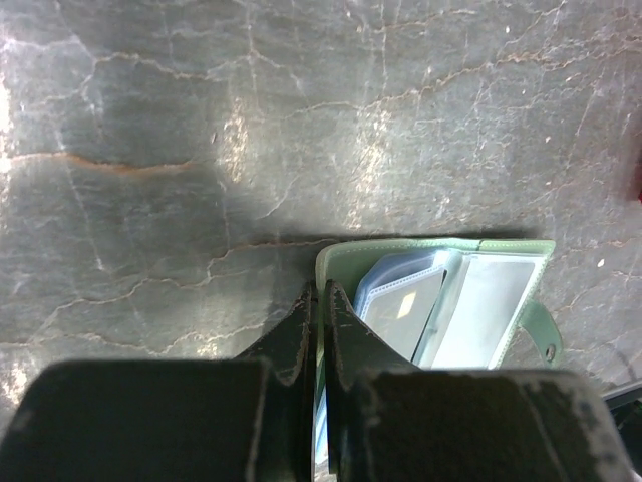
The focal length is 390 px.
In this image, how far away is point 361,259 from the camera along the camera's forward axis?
0.162 m

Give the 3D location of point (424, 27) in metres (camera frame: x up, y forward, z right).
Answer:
(0.074, 0.135, 0.034)

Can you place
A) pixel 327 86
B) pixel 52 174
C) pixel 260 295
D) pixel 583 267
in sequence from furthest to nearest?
pixel 583 267
pixel 260 295
pixel 327 86
pixel 52 174

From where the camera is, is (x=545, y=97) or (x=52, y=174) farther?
(x=545, y=97)

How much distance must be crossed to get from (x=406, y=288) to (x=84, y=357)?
0.401 ft

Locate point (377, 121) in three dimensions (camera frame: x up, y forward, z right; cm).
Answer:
(4.4, 14.2, 1.8)

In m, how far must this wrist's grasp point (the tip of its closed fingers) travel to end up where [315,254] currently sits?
0.016

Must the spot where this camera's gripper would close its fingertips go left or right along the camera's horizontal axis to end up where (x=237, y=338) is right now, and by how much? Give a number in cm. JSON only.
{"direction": "left", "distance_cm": 3.3}

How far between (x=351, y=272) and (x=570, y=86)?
13.6 centimetres

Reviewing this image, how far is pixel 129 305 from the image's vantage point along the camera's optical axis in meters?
0.128

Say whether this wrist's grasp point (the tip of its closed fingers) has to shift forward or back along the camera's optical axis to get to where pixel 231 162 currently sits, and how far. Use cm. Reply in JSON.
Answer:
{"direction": "back", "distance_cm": 2.5}

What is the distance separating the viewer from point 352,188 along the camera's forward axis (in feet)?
0.491

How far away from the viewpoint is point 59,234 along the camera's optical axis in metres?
0.110

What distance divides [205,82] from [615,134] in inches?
8.74

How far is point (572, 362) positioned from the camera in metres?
0.328

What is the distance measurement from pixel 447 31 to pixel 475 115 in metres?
0.037

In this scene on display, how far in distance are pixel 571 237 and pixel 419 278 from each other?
0.429 ft

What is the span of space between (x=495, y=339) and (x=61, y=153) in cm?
22.9

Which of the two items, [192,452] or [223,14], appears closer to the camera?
[192,452]

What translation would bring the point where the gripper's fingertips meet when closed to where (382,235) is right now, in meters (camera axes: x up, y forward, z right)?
(0.022, 0.018, 0.026)

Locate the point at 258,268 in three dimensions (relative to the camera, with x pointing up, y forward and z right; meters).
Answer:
(-0.010, 0.145, -0.025)

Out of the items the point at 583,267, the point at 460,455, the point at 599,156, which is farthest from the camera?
the point at 583,267

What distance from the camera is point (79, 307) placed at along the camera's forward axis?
0.121 meters

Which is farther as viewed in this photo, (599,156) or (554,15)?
(599,156)

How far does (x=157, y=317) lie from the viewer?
13.5 centimetres

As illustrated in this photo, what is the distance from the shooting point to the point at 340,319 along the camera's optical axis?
0.347 ft

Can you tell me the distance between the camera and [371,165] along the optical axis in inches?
5.87
